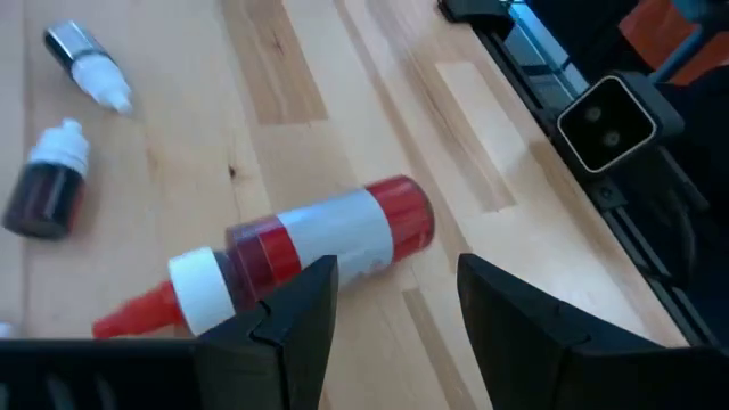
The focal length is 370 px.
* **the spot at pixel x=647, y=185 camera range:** 21 centimeters.
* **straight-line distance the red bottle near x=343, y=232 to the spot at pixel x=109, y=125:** 12 centimeters.
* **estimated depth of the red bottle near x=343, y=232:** 13 centimeters.
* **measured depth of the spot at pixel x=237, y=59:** 20 centimeters.
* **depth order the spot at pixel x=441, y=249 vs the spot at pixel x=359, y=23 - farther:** The spot at pixel x=359, y=23.
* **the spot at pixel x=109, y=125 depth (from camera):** 17 centimeters.
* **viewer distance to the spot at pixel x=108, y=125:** 17 centimeters.
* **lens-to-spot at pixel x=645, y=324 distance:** 19 centimeters.
